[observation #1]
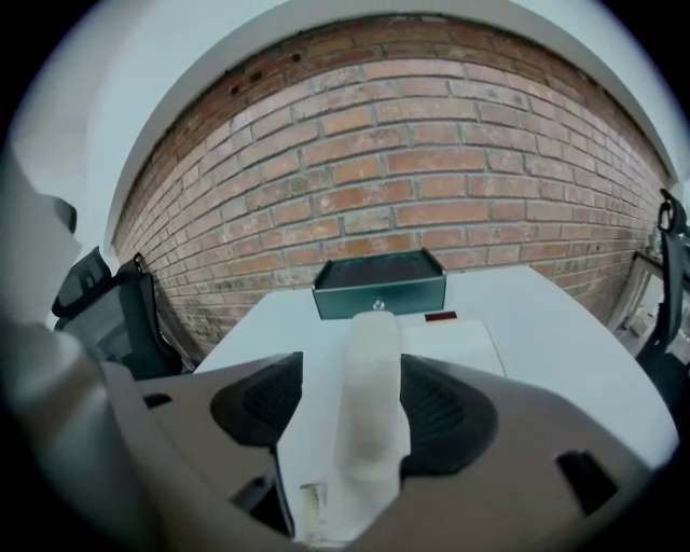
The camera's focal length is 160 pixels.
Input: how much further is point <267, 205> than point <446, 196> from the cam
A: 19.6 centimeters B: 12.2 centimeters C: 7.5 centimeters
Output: C: 7.5 centimeters
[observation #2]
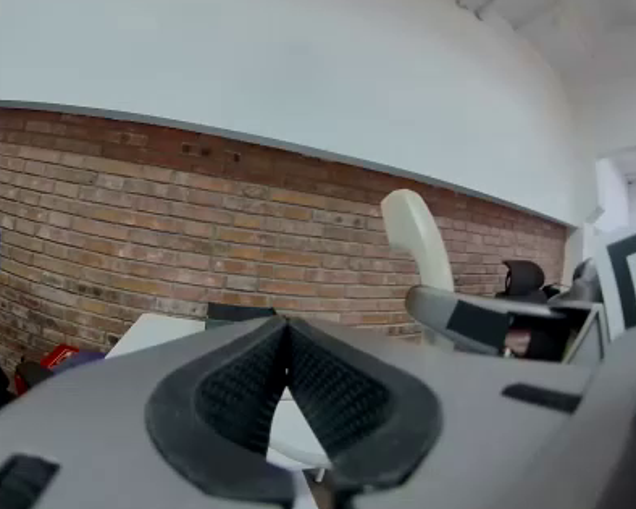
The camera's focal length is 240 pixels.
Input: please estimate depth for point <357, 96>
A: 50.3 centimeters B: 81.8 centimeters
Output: B: 81.8 centimeters
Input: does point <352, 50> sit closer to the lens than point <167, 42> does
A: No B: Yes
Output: A: No
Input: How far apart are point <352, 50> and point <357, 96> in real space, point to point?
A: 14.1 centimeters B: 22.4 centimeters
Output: B: 22.4 centimeters
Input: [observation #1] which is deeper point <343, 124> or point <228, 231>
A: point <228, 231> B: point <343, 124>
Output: A: point <228, 231>
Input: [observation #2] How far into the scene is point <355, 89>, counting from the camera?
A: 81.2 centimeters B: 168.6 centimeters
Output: A: 81.2 centimeters
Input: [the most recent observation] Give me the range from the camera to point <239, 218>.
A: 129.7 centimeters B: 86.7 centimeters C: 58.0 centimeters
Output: B: 86.7 centimeters
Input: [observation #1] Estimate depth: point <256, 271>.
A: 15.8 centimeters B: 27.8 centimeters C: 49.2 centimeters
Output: C: 49.2 centimeters
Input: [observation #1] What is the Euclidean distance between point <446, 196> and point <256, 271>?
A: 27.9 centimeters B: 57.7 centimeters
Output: B: 57.7 centimeters
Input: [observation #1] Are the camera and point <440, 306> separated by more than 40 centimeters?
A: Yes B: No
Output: B: No
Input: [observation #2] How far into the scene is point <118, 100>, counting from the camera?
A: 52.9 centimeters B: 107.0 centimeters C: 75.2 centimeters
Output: A: 52.9 centimeters
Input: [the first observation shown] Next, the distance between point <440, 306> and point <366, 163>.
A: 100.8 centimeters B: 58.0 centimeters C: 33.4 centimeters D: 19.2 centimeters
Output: C: 33.4 centimeters
